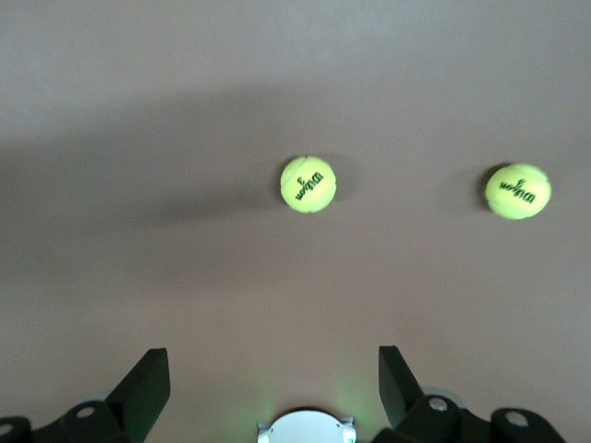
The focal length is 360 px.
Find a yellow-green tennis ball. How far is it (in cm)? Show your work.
Pixel: (518, 191)
Edge pixels: (509, 165), (526, 217)
Size in the image = sqrt((526 - 509)^2 + (217 - 165)^2) = 55 px
True size: about 6.6 cm
Distance from the camera = focal length * true size / size in the image = 360 * 6.6 / 55 = 43.2 cm
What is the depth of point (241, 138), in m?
0.45
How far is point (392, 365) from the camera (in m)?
0.13
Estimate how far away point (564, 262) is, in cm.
52.8
